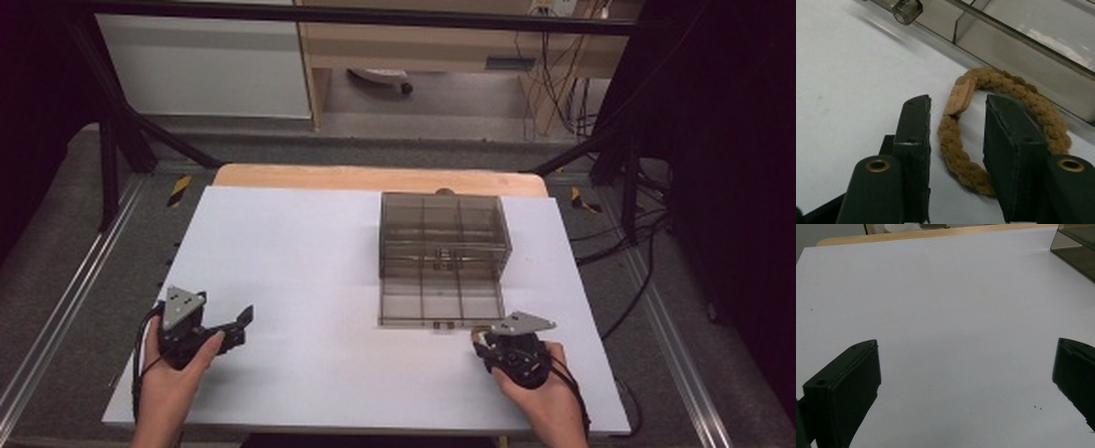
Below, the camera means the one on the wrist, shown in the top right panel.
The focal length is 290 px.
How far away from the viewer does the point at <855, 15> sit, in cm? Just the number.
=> 14.6
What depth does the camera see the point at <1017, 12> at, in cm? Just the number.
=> 15.3
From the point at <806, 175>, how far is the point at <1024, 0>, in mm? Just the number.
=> 137
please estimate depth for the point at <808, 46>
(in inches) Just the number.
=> 5.4
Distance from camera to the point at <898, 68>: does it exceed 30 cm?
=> No.
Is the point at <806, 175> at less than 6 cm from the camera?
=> No.
